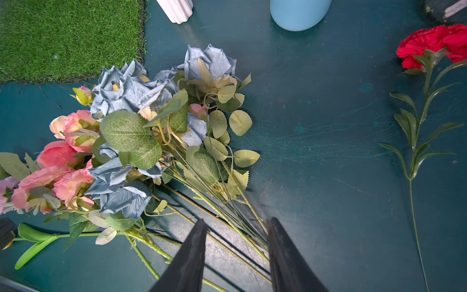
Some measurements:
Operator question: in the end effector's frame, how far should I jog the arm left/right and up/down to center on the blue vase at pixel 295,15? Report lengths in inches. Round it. 4 in to the right / 5 in up
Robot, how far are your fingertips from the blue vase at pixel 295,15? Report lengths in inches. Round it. 12 in
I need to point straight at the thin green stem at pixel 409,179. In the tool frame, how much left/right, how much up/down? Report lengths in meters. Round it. 0.24 m to the right / 0.06 m down
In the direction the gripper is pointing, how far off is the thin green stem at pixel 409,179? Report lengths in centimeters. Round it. 11 cm
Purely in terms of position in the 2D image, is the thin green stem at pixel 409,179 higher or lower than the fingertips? higher
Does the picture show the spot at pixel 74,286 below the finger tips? yes
